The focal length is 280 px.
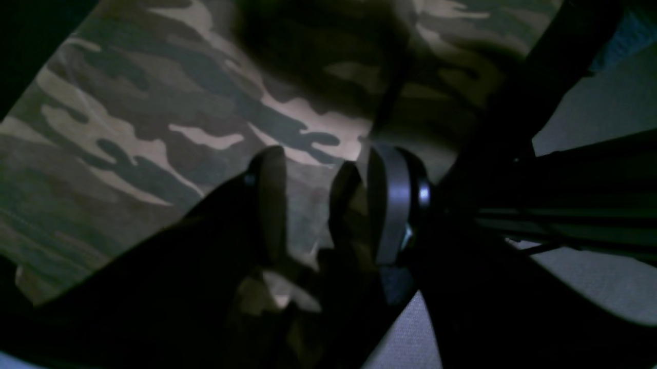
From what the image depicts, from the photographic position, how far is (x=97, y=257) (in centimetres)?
14.2

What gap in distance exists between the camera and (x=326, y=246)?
146mm

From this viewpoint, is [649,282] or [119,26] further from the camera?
[649,282]

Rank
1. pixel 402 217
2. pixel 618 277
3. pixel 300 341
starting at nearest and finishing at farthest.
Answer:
pixel 402 217
pixel 300 341
pixel 618 277

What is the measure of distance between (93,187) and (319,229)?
120mm

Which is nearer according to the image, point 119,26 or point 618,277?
point 119,26

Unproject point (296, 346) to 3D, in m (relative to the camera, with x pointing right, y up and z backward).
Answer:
(-0.019, -0.081, -0.140)

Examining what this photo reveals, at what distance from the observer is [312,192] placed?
14.9cm

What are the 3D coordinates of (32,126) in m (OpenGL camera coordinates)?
(-0.157, 0.032, -0.142)

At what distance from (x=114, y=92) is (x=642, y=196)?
0.297 metres

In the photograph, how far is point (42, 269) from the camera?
0.140m

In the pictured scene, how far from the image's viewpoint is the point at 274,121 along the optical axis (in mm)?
151

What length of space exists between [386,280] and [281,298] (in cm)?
5.5

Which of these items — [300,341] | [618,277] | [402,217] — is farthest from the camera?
[618,277]

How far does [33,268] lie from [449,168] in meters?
0.223

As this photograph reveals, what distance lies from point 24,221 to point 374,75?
19.8 cm

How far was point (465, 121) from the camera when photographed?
15.3 centimetres

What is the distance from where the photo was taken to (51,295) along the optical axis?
14.0 cm

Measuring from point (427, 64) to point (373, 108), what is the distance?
4.0 cm

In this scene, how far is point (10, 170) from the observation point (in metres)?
0.140

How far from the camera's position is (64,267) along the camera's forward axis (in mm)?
141

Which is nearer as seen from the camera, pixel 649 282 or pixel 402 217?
pixel 402 217

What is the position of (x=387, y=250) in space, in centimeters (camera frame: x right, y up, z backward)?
(1.7, -2.0, -8.6)
